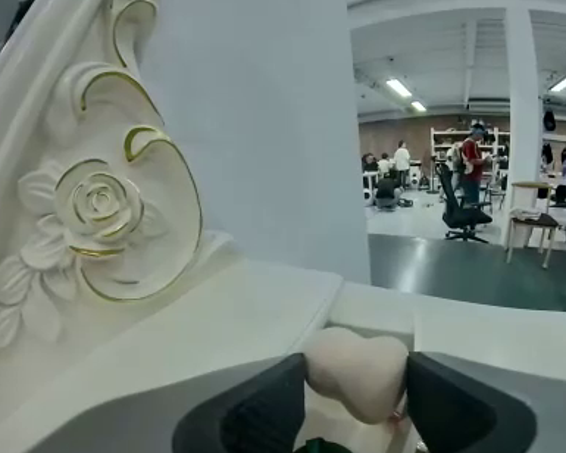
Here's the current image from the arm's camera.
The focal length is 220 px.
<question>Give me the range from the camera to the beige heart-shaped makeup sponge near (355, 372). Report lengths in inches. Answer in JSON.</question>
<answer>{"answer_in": 3.1}</answer>
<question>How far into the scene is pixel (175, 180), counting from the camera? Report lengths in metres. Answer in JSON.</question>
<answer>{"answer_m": 0.196}</answer>
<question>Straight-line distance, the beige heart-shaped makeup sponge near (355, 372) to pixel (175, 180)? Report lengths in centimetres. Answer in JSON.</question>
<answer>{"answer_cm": 19.7}</answer>
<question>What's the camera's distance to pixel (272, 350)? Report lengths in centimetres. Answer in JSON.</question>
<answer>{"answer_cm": 12.5}</answer>
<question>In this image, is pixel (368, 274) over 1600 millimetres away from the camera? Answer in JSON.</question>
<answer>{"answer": false}</answer>
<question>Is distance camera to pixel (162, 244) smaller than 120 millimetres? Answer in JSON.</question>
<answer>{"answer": false}</answer>
